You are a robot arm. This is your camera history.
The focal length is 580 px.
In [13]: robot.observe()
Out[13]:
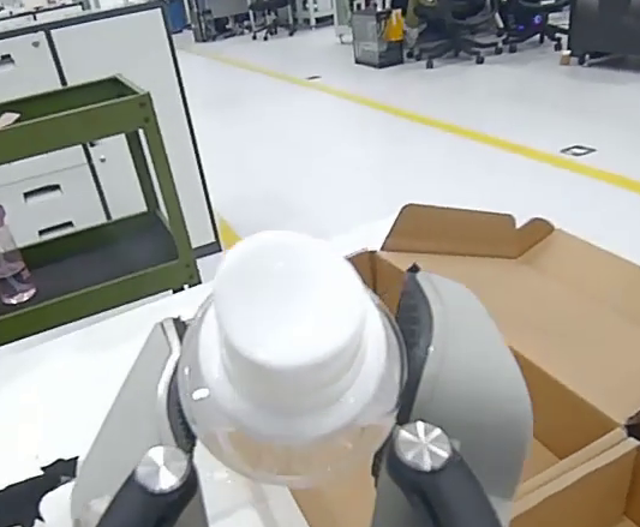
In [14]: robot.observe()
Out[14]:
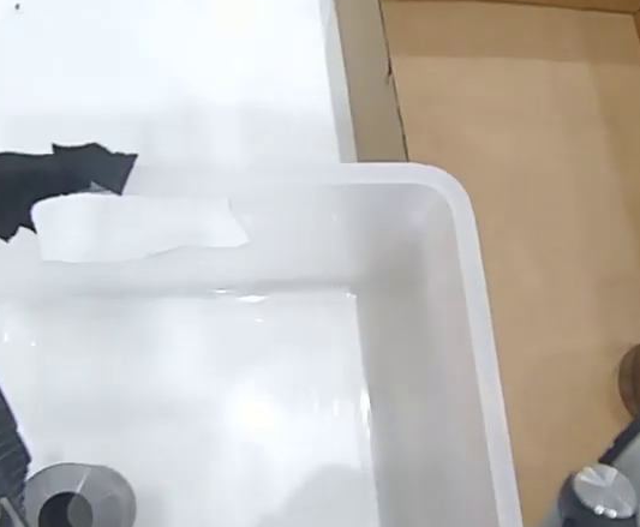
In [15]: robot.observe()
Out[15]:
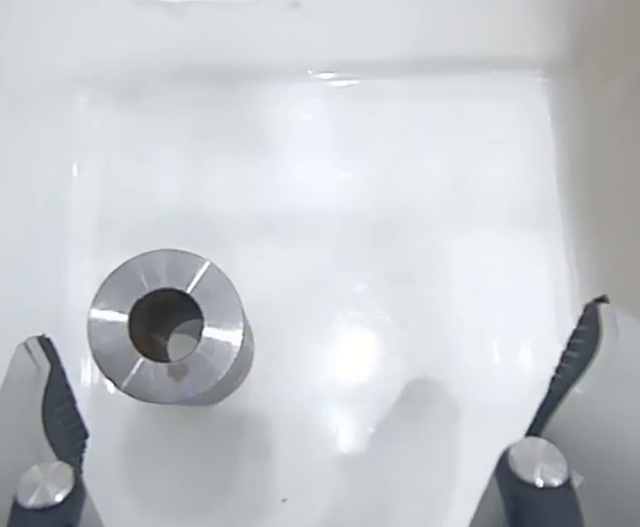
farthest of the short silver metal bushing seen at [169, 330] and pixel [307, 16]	Pixel [307, 16].
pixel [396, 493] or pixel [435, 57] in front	Pixel [396, 493].
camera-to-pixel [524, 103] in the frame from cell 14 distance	0.35 m.
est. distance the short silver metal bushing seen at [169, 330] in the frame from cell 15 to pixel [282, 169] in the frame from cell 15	0.08 m.
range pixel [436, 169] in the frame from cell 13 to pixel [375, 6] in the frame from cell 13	2.99 m.
